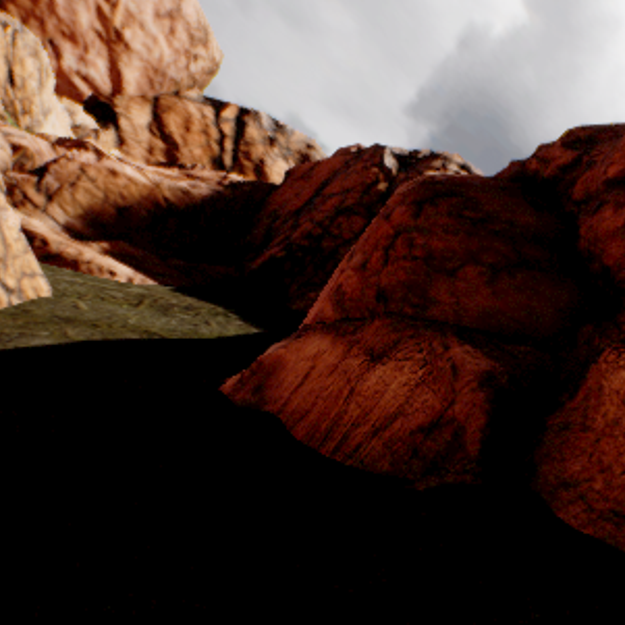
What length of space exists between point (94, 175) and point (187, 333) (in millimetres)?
14768

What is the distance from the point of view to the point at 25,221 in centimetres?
2902

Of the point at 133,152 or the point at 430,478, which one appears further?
the point at 133,152

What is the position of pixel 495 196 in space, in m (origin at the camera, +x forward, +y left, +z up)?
(13.12, -3.70, 2.24)

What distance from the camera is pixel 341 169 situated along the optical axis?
3594 centimetres

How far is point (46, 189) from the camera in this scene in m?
31.3

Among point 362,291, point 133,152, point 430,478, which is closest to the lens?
point 430,478

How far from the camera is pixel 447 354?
10356 millimetres

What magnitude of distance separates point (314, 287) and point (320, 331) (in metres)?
17.4

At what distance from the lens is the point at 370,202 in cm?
3257

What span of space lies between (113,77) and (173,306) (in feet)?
137

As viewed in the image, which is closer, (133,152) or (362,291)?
(362,291)

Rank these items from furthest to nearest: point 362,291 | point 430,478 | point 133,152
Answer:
point 133,152 > point 362,291 > point 430,478

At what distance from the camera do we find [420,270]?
12.4 m

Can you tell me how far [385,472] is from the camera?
10635 mm

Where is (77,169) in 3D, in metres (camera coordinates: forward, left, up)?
(32.51, 10.28, 6.21)

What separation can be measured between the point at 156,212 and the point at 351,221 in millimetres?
9638

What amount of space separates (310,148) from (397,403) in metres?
63.2

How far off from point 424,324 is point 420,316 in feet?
3.48

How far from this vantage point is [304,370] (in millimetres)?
12536

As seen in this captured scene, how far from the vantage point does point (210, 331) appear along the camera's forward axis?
851 inches

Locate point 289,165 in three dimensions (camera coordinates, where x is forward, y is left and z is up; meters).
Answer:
(64.86, 1.59, 13.38)
